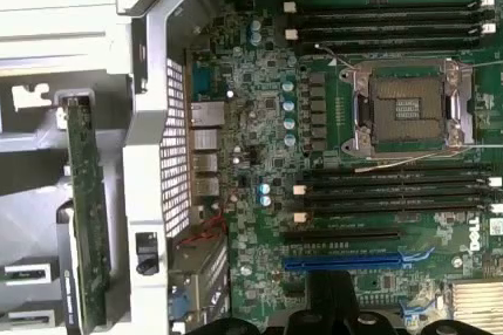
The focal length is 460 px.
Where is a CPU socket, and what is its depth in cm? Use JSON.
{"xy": [409, 111], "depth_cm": 35.6}
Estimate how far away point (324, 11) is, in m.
0.355
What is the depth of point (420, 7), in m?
0.354
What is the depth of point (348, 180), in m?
0.357
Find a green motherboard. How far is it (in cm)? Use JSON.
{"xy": [402, 141], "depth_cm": 35.7}
